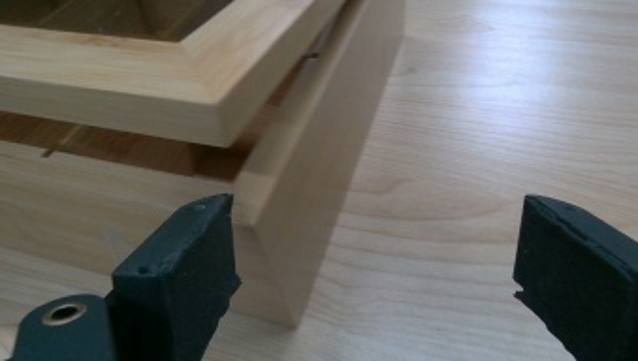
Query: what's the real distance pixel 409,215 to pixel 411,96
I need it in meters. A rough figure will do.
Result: 0.09 m or so.
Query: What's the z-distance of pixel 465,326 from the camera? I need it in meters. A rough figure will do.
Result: Roughly 0.16 m from the viewpoint.
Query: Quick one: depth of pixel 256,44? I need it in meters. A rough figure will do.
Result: Roughly 0.12 m.
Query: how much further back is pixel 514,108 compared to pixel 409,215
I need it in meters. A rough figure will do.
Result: I'd say 0.04 m.
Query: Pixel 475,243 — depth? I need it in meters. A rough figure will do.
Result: About 0.18 m from the camera.
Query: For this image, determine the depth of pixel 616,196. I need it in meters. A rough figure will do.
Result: 0.19 m, roughly.
